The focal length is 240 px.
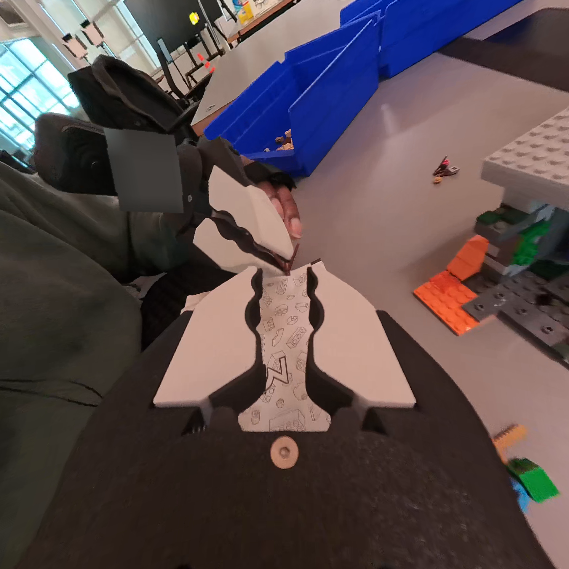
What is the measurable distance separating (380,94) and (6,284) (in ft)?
2.002

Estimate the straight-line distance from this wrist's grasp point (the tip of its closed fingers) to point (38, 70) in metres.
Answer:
7.365

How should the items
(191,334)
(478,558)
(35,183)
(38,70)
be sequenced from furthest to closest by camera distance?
(38,70)
(35,183)
(191,334)
(478,558)

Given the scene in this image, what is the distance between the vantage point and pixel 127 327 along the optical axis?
0.985 feet

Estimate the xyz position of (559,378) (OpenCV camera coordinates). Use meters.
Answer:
(0.165, 0.056, 0.144)

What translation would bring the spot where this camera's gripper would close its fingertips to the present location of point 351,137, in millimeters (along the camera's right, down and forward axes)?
(113, -239, 259)

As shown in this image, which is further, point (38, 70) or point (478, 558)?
point (38, 70)

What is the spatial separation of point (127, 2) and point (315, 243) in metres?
6.019

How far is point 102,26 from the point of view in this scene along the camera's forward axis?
14.657 ft

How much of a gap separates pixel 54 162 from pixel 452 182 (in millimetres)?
346

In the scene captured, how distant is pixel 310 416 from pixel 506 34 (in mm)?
635

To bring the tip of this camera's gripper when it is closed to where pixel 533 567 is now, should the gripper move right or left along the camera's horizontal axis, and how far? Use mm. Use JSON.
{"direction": "right", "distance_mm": 41}

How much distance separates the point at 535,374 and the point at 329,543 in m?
0.186

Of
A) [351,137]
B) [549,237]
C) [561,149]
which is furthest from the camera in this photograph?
[351,137]

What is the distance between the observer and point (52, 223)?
0.994 ft

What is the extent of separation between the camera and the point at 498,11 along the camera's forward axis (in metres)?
0.424

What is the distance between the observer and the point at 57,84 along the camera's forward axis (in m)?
4.566

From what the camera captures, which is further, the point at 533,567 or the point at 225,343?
the point at 225,343

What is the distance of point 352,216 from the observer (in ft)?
0.969

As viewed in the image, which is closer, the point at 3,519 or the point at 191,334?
the point at 191,334

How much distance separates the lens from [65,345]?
0.243m

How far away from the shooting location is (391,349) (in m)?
0.077

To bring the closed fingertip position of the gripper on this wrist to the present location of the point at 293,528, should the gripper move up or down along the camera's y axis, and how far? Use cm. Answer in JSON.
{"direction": "down", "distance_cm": 5.0}

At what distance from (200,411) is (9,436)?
256mm

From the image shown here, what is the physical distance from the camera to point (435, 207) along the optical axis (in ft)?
0.826

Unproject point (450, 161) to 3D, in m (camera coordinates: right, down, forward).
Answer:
(0.194, -0.144, 0.280)

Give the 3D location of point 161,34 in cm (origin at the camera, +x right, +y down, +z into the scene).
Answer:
(-203.3, -414.3, 396.1)
